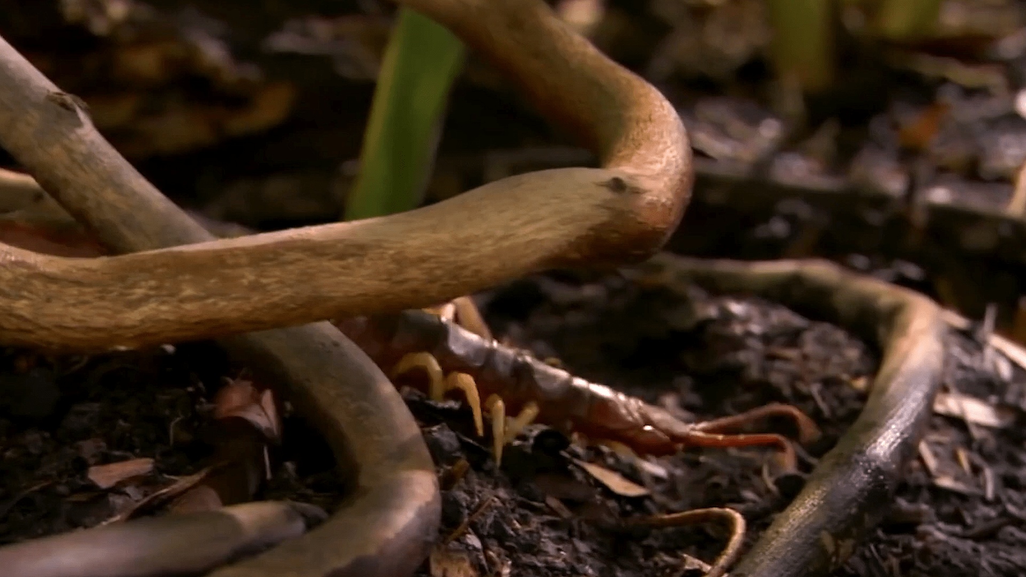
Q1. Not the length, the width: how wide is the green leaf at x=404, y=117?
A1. 2.2 centimeters

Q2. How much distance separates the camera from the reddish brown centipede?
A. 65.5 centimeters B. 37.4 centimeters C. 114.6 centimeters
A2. B

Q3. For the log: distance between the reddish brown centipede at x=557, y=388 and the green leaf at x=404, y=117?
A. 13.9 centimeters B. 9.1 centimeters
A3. A

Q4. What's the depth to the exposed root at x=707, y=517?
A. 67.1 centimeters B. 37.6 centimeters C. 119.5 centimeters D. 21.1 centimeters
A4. B

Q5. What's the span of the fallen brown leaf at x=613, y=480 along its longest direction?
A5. 1.9 centimeters

